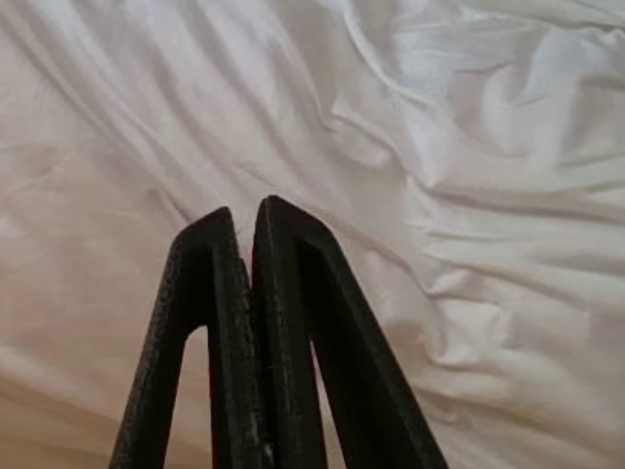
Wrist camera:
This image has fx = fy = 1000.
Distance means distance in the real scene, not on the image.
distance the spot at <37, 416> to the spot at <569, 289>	221 mm
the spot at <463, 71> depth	448 mm
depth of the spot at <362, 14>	473 mm
